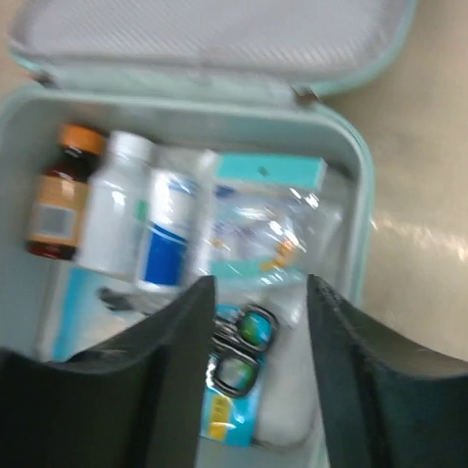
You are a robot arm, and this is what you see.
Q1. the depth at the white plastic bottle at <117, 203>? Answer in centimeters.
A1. around 26.6 cm

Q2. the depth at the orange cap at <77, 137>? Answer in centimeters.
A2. around 28.5 cm

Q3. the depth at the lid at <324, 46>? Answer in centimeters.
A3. around 20.2 cm

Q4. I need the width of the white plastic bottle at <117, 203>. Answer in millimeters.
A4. around 42 mm

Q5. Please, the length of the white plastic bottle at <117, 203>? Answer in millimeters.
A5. around 100 mm

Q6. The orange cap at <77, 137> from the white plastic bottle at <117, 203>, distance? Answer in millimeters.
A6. around 65 mm

